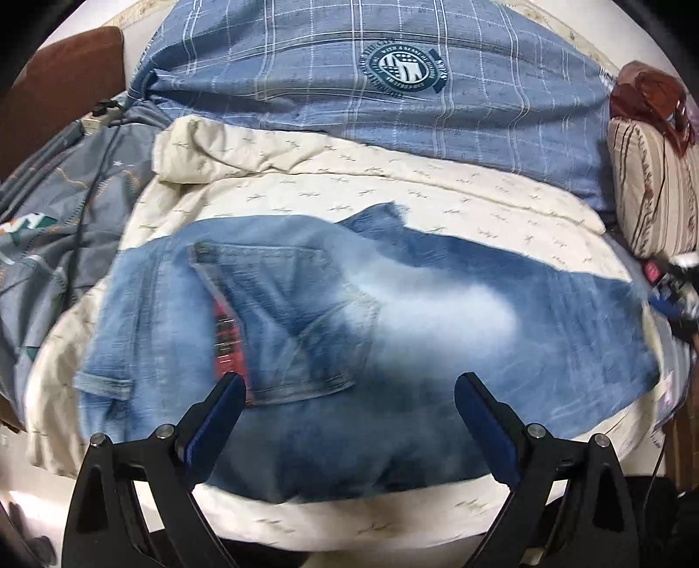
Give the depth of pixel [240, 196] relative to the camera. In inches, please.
12.1
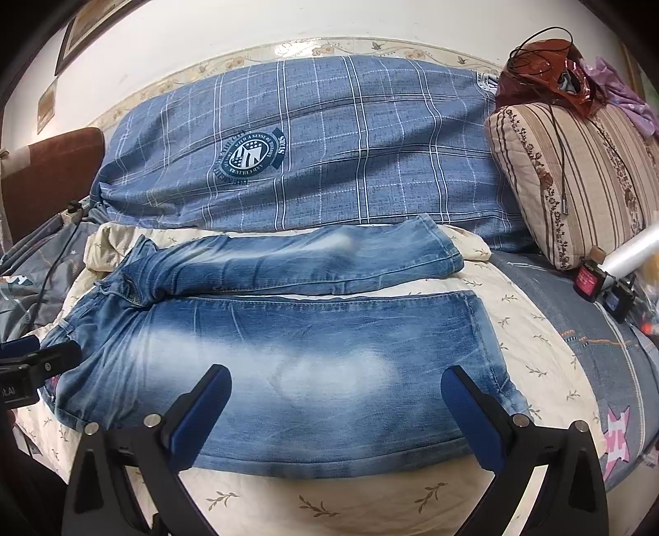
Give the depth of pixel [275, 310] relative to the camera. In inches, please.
10.1
